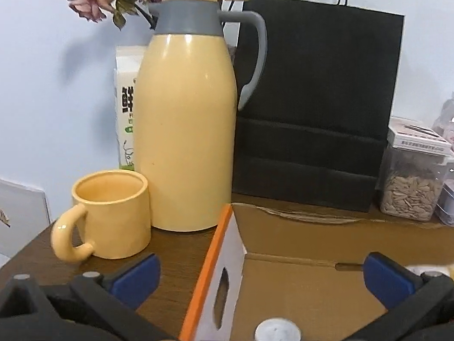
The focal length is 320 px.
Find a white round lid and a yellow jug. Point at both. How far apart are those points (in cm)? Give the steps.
White round lid: at (275, 330), depth ~ 26.2 cm
Yellow jug: at (184, 94), depth ~ 35.5 cm
Difference in the image plane ~ 25.3 cm
Depth difference = 35.5 - 26.2 = 9.3 cm
Total distance = sqrt(difference in the image plane**2 + depth difference**2) = sqrt(25.3**2 + 9.3**2) = 27.0 cm
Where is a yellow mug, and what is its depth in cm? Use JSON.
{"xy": [111, 212], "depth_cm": 32.0}
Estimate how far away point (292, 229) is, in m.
0.361
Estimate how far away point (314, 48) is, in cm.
46.0
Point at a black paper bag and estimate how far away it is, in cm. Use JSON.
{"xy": [313, 125], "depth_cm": 49.7}
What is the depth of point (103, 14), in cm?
38.9
